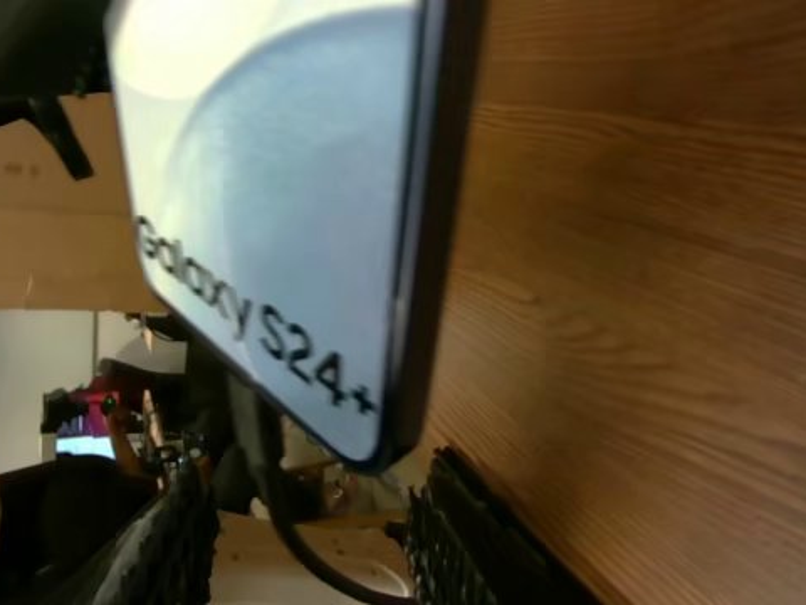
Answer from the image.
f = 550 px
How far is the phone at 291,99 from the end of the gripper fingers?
Roughly 6.6 cm.
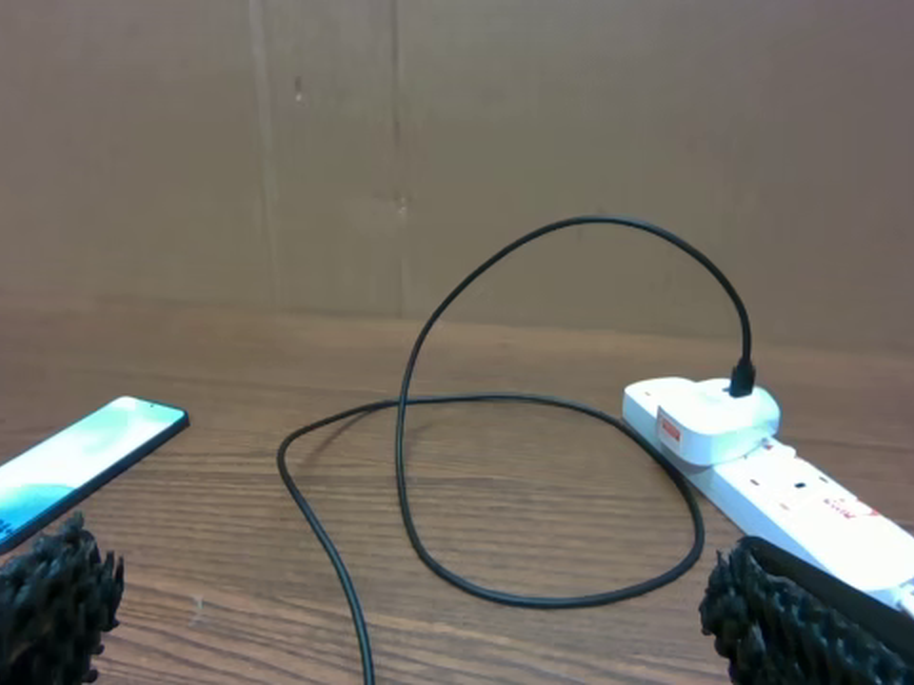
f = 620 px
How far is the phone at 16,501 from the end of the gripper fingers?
Roughly 39.4 cm.
